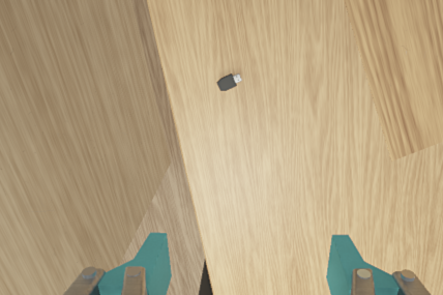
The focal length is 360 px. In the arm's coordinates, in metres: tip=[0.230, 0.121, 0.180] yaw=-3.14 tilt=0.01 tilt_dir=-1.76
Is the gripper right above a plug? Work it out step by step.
Plug: pixel (228, 82)
Going straight down, the gripper lands at: (249, 102)
Error right in the image ≈ -0.023 m
Error up in the image ≈ 0.022 m
Image right, in the arm's axes = (cos(yaw), sin(yaw)) = (cos(-3.14), sin(-3.14)) = (-1.000, -0.002)
Image up, in the arm's axes = (-sin(yaw), cos(yaw)) = (0.002, -1.000)
Move = error right × image right + error up × image up = -0.023 × (-1.000, -0.002) + 0.022 × (0.002, -1.000) = (0.023, -0.022) m
Target = tip + move = (0.230, 0.121) + (0.023, -0.022) = (0.253, 0.099) m
Length of the move = √(0.023² + (-0.022)²) = 0.032 m
Lined up (within 0.02 m)? 0.032 ≥ 0.02, so no
